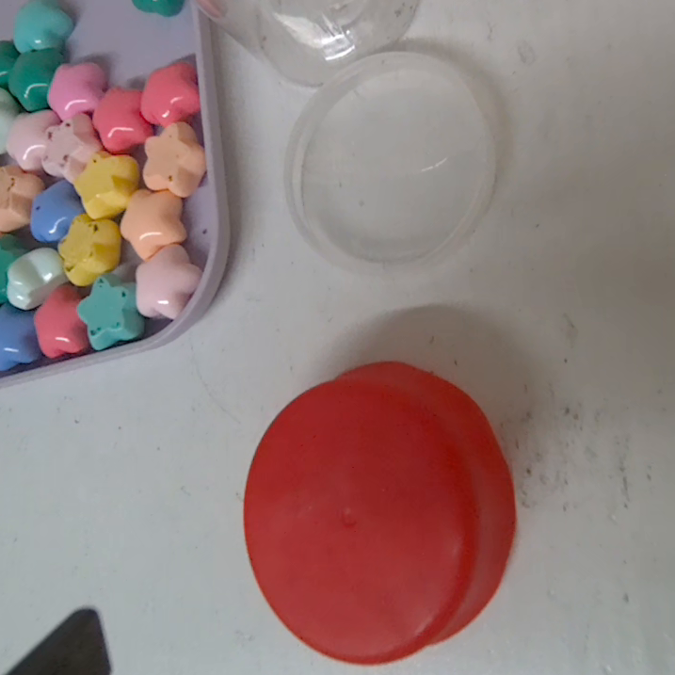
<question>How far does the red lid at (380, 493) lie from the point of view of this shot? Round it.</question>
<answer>I'd say 16 centimeters.</answer>
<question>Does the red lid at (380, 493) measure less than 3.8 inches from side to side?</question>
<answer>Yes</answer>
